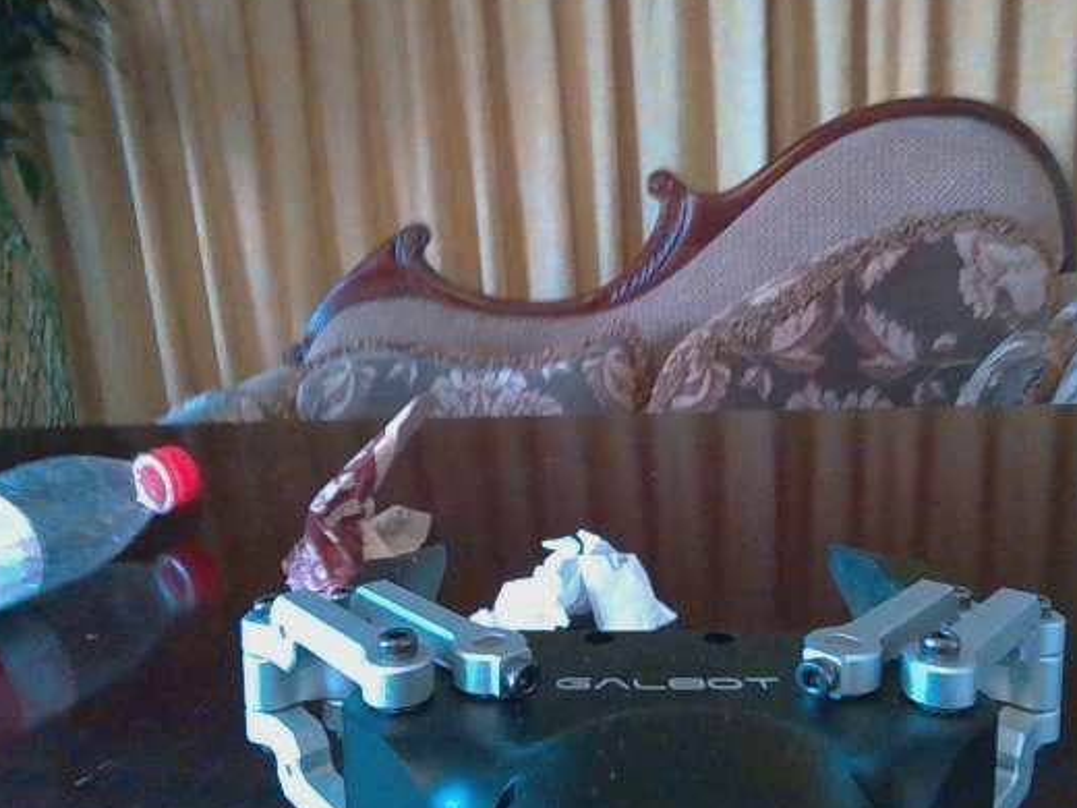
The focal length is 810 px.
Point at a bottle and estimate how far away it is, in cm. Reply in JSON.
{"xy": [40, 527], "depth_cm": 35.2}
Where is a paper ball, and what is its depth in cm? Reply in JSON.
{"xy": [578, 583], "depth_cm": 31.4}
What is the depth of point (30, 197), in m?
2.043
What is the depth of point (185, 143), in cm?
236.4
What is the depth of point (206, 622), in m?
0.345
